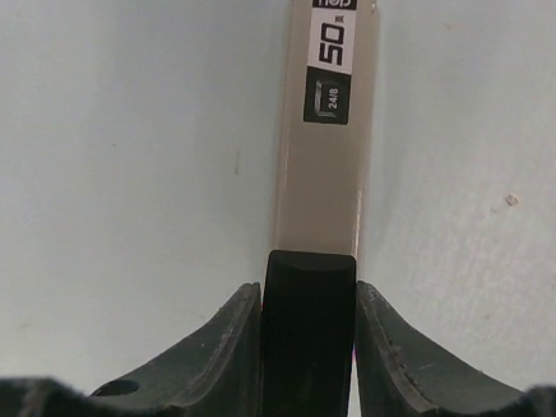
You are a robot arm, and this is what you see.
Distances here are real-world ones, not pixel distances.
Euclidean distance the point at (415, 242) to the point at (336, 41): 0.079 m
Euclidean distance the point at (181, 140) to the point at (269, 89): 0.039 m
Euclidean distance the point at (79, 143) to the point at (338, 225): 0.111 m
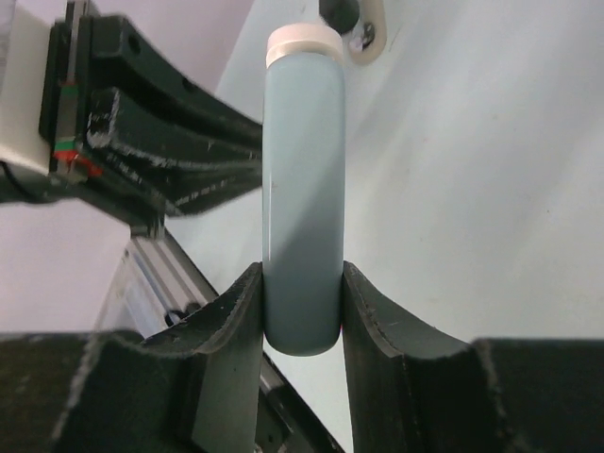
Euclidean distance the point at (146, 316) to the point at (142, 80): 0.431 m
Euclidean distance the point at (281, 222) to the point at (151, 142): 0.080 m
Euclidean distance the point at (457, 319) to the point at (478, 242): 0.054 m
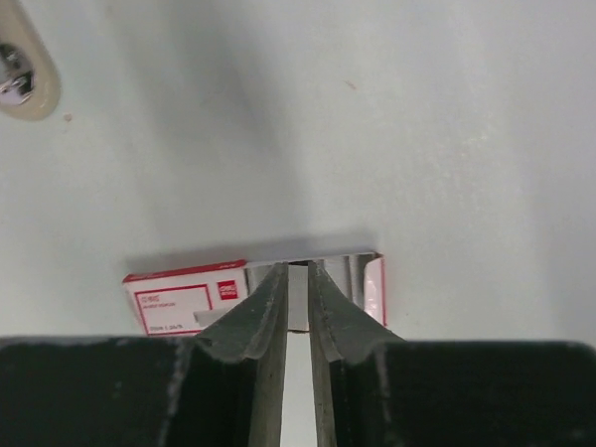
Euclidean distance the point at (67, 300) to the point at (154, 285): 0.064 m
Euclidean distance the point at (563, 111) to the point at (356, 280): 0.122 m
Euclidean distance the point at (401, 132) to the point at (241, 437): 0.153 m
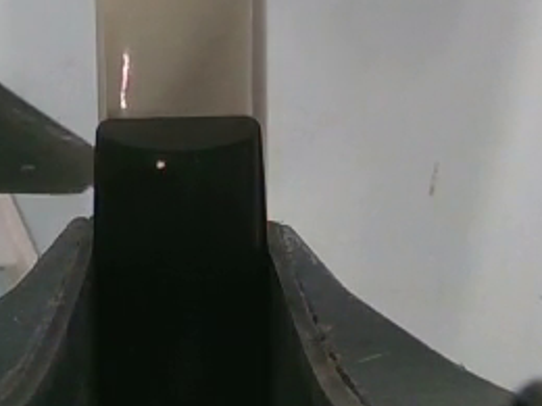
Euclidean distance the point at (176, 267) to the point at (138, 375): 0.019 m
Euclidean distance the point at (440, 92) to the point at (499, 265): 0.055 m
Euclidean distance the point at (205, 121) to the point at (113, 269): 0.028 m
